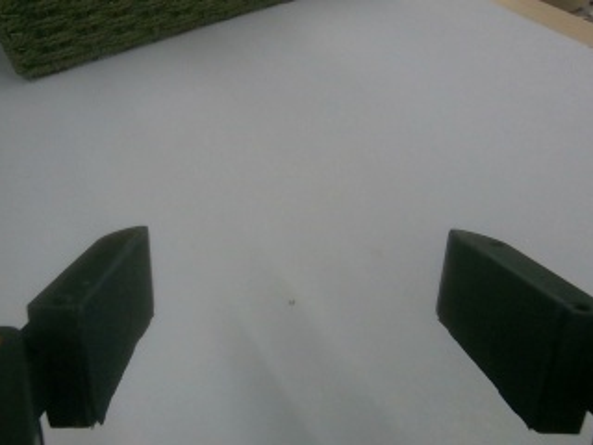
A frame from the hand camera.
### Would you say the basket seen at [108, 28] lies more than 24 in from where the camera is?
No

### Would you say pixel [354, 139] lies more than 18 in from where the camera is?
No

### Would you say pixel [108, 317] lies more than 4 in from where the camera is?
No

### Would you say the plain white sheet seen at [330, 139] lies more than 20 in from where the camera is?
No

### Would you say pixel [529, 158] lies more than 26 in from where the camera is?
No

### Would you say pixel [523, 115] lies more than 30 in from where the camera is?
No

